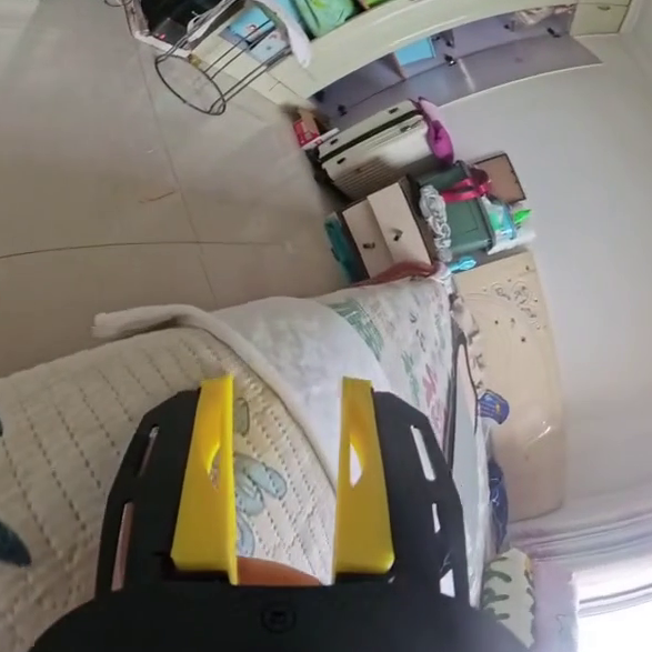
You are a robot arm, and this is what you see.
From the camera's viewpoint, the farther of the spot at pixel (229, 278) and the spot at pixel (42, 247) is the spot at pixel (229, 278).
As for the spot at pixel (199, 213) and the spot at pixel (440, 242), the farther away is the spot at pixel (440, 242).
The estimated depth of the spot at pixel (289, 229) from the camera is 1.62 meters.
